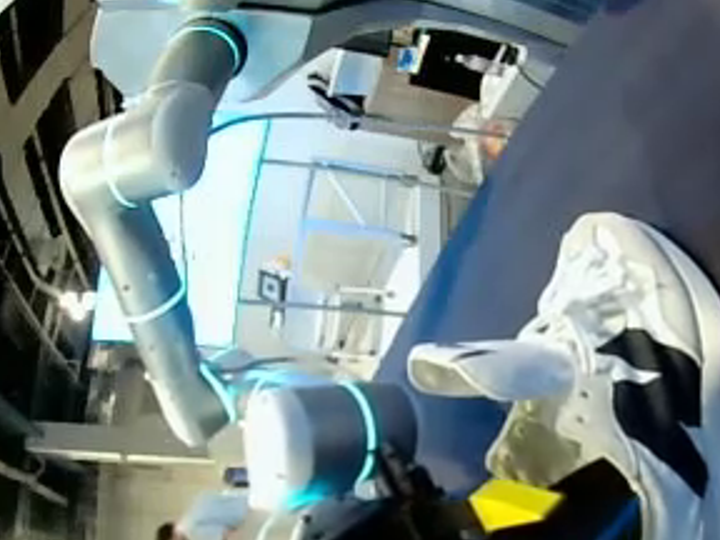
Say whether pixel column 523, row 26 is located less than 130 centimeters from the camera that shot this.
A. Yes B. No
A
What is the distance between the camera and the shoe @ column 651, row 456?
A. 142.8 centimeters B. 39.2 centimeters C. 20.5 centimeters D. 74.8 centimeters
C
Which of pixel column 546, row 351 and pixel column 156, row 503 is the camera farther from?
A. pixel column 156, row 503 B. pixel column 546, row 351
A
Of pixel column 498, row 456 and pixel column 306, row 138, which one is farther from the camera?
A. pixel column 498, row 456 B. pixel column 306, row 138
B
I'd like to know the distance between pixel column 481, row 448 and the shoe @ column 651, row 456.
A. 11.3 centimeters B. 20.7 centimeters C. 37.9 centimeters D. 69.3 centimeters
C
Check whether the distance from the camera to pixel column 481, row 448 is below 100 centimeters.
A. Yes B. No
A
